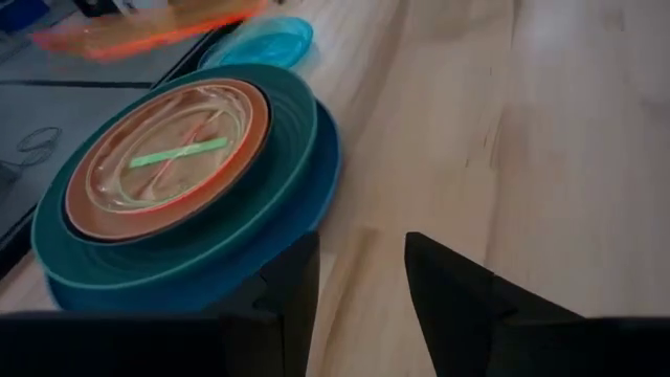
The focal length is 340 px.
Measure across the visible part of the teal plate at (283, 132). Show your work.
Real size ≈ 23.9 cm
Edges: (34, 250), (315, 110)
Size in pixels = √((315 − 34)² + (250 − 110)²) = 314 px
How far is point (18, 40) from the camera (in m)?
3.98
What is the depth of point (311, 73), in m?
0.39
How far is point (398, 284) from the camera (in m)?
0.21
